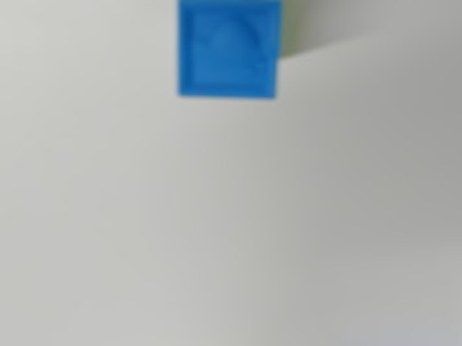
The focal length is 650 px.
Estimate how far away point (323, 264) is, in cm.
49.2
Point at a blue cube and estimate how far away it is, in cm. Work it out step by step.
Pixel: (231, 26)
Edges: (179, 41), (280, 43)
Size in the image = √((280 - 179)² + (43 - 41)²) = 101 px
True size ≈ 5.3 cm
Distance from the camera = focal length × true size / size in the image = 650 × 5.3 / 101 = 34.1 cm
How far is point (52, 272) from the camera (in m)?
0.497
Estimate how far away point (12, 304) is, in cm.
50.6
